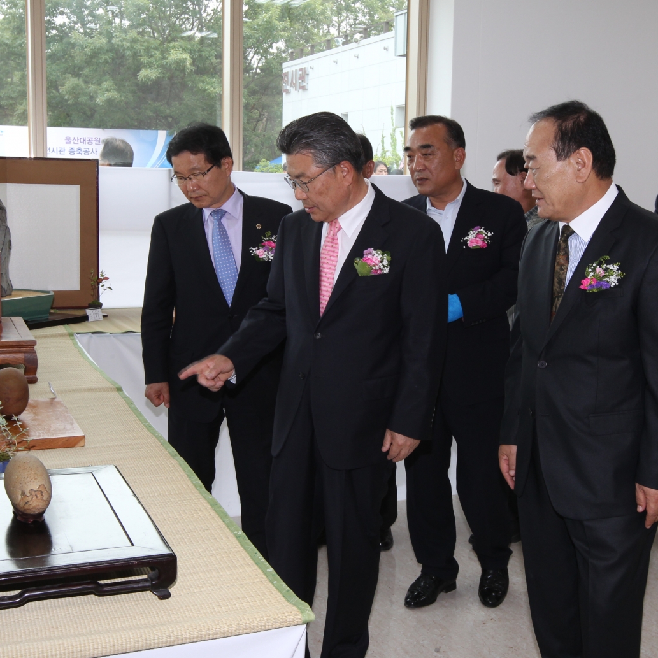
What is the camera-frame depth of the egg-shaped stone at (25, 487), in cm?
136.4
